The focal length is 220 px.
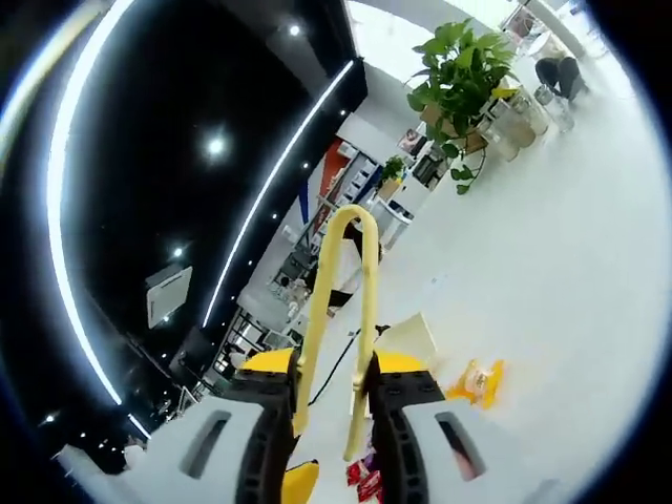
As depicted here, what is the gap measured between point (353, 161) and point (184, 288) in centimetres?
412.4

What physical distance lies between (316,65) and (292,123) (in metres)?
1.08

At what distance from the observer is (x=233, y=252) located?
153.95 inches

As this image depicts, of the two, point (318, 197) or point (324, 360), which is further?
point (318, 197)

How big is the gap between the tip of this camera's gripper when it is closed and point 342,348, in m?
0.62

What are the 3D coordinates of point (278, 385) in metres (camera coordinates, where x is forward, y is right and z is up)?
(0.068, -0.020, -0.050)

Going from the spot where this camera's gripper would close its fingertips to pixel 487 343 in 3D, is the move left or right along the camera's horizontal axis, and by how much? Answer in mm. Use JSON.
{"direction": "right", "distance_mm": 180}

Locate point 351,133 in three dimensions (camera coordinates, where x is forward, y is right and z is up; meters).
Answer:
(4.446, 0.393, 2.612)

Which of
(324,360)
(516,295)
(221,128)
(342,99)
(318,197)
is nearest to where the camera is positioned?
(516,295)

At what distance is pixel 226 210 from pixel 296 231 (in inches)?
82.33

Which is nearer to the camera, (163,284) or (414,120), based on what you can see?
(163,284)

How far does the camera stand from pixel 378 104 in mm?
4207

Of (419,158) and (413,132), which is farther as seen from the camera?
(413,132)

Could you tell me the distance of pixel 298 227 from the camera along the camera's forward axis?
202.95 inches

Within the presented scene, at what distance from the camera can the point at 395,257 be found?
85.0 cm

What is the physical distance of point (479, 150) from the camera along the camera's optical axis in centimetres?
60.9

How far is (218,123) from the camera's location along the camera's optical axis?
2.04 metres

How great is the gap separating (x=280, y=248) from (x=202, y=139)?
3325 mm

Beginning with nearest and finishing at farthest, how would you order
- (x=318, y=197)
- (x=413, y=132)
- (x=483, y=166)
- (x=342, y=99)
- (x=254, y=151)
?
1. (x=483, y=166)
2. (x=413, y=132)
3. (x=254, y=151)
4. (x=342, y=99)
5. (x=318, y=197)

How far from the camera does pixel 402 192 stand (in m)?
2.51

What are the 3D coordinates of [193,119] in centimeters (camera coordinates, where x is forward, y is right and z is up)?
(168.2, -148.5, 139.5)

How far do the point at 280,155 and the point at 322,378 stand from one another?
3366 mm

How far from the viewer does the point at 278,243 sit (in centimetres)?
505.9

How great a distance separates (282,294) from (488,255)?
16.813ft

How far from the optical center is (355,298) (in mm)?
1002

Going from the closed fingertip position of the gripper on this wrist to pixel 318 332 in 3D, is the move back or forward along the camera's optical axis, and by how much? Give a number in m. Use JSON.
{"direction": "back", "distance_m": 0.031}

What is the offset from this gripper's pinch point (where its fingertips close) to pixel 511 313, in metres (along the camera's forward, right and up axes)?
(0.070, 0.208, -0.022)
